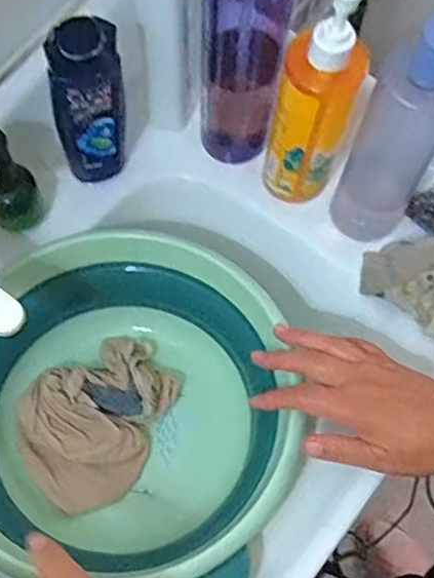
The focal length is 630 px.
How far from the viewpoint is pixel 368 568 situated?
1.18 metres

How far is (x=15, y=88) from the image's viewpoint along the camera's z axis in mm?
592

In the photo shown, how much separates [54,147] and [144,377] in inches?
9.35

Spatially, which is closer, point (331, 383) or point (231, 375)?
point (331, 383)

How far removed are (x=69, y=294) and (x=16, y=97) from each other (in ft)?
0.60

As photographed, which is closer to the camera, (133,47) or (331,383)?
(331,383)

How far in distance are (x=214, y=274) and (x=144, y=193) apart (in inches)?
5.11

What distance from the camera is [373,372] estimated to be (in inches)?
19.25

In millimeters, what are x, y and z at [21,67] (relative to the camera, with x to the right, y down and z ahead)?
(-177, -195, 588)

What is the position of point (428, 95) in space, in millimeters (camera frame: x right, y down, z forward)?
(141, -126, 468)

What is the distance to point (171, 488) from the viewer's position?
554 millimetres

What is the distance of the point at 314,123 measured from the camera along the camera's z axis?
531mm

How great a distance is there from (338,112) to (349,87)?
0.02 metres

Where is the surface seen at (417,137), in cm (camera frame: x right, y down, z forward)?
(15.1, -11.2, 52.3)

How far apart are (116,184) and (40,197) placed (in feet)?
0.25

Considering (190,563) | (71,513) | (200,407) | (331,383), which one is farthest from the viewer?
(200,407)

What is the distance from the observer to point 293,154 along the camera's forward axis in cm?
56.8

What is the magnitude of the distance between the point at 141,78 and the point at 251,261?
19.7cm

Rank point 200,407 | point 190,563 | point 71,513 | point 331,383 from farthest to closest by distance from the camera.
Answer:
point 200,407 → point 71,513 → point 331,383 → point 190,563

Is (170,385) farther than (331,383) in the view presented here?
Yes

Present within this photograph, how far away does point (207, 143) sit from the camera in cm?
65.2

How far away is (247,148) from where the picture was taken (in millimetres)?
648

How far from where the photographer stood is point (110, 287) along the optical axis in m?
0.60
